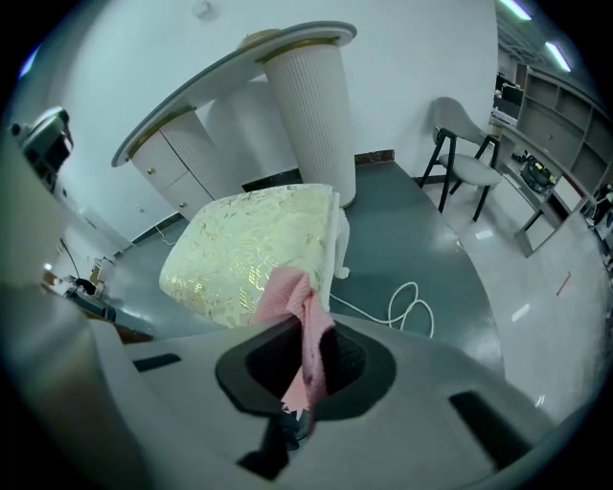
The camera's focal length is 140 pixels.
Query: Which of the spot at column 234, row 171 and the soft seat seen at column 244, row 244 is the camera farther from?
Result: I'd go with the spot at column 234, row 171.
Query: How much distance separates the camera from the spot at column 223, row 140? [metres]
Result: 0.790 metres or so.
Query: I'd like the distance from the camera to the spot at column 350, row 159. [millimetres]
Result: It's roughly 579 millimetres from the lens.
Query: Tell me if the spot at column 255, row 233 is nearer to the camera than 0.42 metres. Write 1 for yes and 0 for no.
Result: 1
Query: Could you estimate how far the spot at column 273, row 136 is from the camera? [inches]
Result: The camera is 32.3 inches from the spot at column 273, row 136.
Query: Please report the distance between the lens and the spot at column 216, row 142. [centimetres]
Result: The camera is 78.9 centimetres from the spot at column 216, row 142.
